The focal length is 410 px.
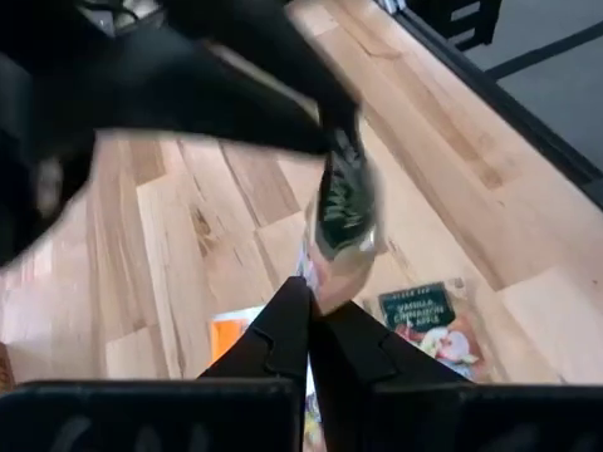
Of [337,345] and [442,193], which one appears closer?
[337,345]

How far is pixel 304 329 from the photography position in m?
0.07

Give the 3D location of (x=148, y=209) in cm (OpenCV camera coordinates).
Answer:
(-13.9, -1.5, 36.2)

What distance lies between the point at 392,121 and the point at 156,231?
0.23 metres

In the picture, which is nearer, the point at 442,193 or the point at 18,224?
the point at 18,224

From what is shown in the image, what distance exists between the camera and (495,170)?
0.32 metres

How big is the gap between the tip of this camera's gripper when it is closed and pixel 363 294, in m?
0.18

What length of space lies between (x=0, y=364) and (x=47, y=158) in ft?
0.87

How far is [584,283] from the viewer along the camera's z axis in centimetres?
26.1

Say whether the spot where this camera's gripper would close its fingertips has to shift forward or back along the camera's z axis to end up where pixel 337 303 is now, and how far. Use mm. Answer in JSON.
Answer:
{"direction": "back", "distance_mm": 22}

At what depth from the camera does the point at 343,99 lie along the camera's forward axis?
10.3 centimetres

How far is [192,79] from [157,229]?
269 mm

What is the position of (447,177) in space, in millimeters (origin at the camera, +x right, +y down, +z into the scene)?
(113, -38, 323)

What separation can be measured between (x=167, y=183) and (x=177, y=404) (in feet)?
1.20

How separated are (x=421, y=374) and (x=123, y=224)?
346 mm

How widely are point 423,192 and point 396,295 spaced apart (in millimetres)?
91

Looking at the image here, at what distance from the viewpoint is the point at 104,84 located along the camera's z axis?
99 mm

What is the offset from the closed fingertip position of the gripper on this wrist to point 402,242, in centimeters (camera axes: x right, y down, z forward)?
(6.9, -0.8, 18.8)

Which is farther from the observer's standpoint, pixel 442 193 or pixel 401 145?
pixel 401 145

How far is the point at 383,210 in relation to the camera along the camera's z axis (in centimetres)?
31.7

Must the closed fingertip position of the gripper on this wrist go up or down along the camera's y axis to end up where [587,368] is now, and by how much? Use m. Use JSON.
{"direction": "down", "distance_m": 0.060}

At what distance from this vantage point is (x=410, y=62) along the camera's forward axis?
1.339 feet

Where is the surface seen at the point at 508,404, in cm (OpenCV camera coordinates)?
(1.8, 1.6, 3.6)

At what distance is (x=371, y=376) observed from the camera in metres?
0.06

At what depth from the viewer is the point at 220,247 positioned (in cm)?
32.4

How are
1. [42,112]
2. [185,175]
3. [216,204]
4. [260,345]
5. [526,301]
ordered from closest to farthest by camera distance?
[260,345], [42,112], [526,301], [216,204], [185,175]

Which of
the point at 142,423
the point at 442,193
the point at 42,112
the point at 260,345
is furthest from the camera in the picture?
the point at 442,193
